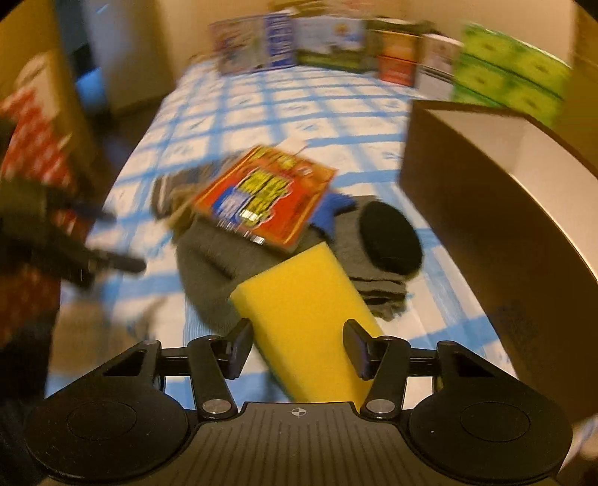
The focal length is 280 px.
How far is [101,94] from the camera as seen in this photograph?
2.014m

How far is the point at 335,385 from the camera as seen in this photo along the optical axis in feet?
0.403

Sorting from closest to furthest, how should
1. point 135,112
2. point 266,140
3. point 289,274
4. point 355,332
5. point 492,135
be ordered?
point 355,332
point 289,274
point 492,135
point 266,140
point 135,112

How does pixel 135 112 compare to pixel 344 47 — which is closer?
pixel 344 47

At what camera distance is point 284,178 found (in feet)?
0.935

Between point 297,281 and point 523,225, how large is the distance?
169mm

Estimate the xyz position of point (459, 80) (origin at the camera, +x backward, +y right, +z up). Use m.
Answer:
(-0.469, 0.372, 0.410)

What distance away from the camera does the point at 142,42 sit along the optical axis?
1719 mm

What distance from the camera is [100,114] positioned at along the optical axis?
7.130 ft

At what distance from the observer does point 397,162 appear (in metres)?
0.378

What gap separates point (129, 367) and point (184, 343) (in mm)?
150

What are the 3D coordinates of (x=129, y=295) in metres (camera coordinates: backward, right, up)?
(-0.249, -0.172, -0.038)

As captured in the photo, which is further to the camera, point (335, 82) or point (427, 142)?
point (335, 82)

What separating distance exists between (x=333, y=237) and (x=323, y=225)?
1.5 cm

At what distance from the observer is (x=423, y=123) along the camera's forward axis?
24.6 cm

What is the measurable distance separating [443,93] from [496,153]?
0.348 meters

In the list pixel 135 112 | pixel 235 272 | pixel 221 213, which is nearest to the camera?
pixel 235 272

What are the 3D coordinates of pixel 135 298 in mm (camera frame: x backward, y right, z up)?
(-246, -163, -40)

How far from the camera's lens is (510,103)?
38.8 cm

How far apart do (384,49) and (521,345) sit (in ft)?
2.767

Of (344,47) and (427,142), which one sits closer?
(427,142)

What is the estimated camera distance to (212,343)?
9.5cm

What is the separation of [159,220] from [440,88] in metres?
0.704
